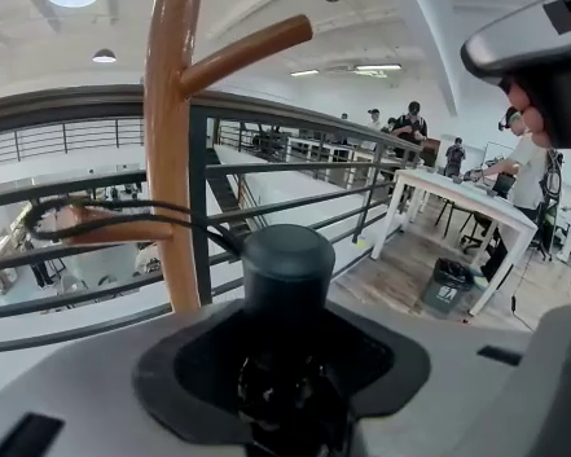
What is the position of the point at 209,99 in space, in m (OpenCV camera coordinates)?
(-0.212, -0.357, 0.450)

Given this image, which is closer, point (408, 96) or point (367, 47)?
point (367, 47)

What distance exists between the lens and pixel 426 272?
62.35 inches

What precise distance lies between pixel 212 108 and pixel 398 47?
5779mm

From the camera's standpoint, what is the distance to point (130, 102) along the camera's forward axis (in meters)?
0.33

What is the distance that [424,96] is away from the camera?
13.842 ft

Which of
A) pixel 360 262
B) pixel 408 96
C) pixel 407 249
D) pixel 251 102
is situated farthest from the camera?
pixel 408 96

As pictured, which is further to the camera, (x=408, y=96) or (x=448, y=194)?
(x=408, y=96)

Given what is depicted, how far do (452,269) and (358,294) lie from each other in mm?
722

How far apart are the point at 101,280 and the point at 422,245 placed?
5591mm

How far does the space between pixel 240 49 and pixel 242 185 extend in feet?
18.68

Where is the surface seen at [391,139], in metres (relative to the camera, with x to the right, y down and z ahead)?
(0.850, -0.687, 1.350)

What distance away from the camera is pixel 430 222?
8.977 ft

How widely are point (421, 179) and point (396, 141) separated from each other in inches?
18.04

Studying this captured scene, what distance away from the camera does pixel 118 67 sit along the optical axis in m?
3.07

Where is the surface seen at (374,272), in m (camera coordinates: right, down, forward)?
(0.723, 0.367, 1.528)

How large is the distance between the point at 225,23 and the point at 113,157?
192.09 inches

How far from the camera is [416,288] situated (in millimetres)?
1393

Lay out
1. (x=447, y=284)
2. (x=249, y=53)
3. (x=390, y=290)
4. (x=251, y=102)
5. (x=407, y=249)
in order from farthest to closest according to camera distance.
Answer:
(x=407, y=249), (x=390, y=290), (x=447, y=284), (x=251, y=102), (x=249, y=53)

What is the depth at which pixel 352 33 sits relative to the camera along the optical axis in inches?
128.29

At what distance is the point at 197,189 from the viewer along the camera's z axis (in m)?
0.59

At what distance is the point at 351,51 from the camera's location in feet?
13.27

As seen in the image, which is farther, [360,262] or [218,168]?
[360,262]
